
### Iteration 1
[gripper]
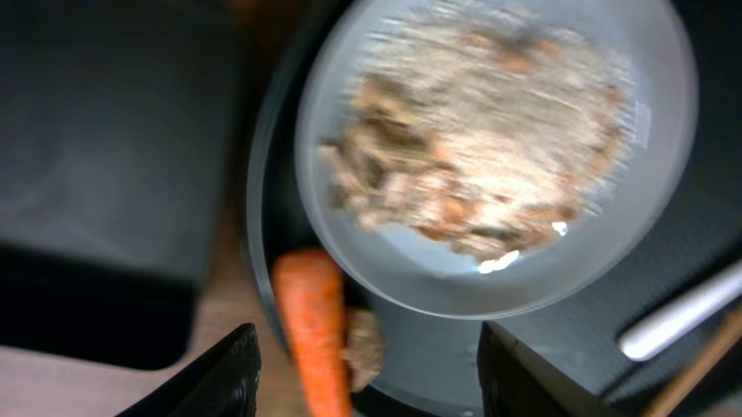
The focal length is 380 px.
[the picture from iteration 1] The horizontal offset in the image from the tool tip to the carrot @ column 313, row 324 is 0.03 meters left.
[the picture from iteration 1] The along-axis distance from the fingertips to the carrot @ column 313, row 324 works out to 0.08 meters.

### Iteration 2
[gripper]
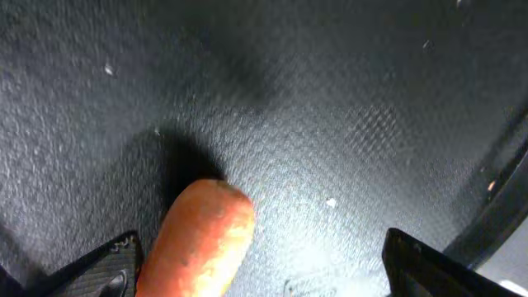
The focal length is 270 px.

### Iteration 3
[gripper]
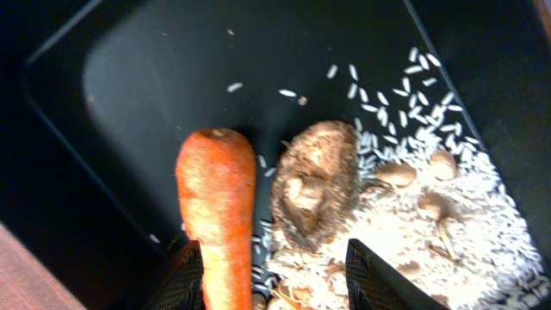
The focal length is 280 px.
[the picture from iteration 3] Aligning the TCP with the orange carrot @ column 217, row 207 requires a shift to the left.
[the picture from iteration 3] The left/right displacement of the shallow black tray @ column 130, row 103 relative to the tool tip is 0.07 meters left.
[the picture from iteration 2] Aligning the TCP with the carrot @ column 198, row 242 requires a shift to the left.
